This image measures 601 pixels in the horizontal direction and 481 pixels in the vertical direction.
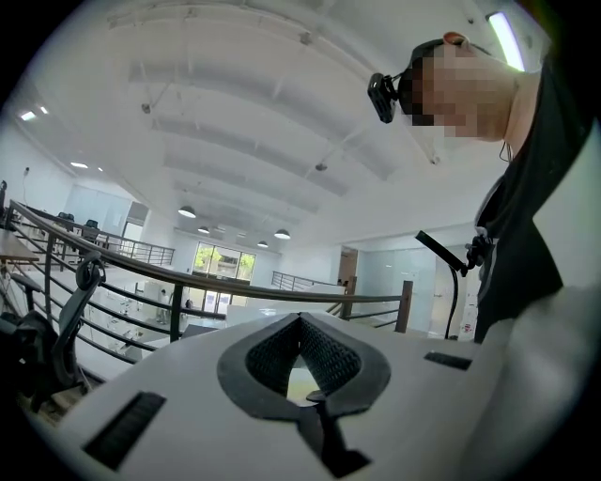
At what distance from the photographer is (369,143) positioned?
91.34 inches

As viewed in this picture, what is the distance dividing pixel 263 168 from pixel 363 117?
113.15 inches

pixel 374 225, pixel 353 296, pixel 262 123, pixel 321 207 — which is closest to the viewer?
pixel 353 296

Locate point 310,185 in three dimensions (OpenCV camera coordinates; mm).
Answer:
(343, -1766, 4293)

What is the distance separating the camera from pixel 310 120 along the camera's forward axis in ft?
6.813

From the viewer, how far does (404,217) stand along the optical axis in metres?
2.482

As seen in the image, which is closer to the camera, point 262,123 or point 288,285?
point 262,123

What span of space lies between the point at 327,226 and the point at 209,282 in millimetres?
4100

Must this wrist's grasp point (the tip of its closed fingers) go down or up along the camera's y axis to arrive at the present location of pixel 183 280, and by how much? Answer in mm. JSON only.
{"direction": "down", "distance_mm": 203}

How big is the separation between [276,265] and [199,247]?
13.450 feet

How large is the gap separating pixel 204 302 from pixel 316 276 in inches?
233.54

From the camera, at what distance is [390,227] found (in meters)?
2.727

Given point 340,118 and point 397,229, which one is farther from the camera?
point 397,229

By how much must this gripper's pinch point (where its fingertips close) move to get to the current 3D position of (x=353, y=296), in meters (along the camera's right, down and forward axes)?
(0.564, 0.529, 1.285)

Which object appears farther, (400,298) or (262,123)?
(262,123)

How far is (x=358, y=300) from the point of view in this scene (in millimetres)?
1394

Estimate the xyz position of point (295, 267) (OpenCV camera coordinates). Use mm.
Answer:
(-187, 1172, 6357)

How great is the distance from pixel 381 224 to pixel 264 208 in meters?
4.530

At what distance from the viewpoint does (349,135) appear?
6.983 feet

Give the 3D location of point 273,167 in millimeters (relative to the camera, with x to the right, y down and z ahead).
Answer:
(-719, -2068, 3680)

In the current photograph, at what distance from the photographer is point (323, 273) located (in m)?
4.828

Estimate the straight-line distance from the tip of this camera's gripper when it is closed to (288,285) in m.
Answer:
6.499

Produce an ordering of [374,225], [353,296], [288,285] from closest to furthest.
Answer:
[353,296] → [374,225] → [288,285]

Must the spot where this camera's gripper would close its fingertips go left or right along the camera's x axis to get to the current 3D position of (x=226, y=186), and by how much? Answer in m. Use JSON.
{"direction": "left", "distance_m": 2.620}

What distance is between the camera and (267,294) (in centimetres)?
103.2

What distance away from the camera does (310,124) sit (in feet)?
6.895

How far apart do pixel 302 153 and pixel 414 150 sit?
8.046ft
